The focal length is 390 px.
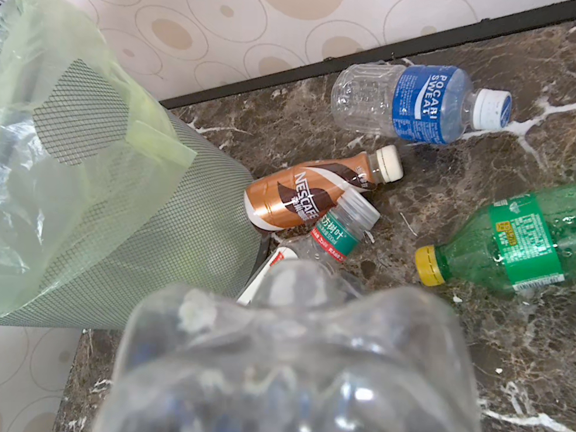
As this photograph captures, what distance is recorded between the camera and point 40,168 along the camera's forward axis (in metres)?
0.228

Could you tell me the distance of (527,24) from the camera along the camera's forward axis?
0.371m

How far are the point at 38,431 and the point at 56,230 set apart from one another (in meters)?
0.574

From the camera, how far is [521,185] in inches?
12.72

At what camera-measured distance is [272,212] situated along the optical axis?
0.404 metres

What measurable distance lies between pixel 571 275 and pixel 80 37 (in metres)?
0.370

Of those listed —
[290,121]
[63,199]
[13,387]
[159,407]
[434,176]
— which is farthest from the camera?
[13,387]

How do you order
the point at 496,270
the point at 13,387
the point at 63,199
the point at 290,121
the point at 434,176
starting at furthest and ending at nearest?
1. the point at 13,387
2. the point at 290,121
3. the point at 434,176
4. the point at 496,270
5. the point at 63,199

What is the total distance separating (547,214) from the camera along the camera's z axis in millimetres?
253

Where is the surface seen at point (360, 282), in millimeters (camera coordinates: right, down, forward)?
(71, 60, 383)

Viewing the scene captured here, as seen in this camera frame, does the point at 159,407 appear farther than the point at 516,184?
No

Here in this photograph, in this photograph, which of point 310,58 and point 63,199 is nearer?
point 63,199

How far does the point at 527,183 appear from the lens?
32.0 centimetres

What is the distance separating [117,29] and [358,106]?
1.338 ft

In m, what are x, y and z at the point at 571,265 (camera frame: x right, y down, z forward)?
(0.183, 0.030, 0.251)

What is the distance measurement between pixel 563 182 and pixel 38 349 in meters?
0.749

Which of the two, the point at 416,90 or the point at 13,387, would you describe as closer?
the point at 416,90

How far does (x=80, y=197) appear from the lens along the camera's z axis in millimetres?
258

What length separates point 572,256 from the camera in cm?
24.8

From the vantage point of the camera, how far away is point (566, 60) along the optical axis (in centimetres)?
32.8

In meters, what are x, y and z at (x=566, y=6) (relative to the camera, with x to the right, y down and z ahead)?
(0.262, -0.184, 0.358)

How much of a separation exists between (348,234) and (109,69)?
0.775ft

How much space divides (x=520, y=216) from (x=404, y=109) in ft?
0.430
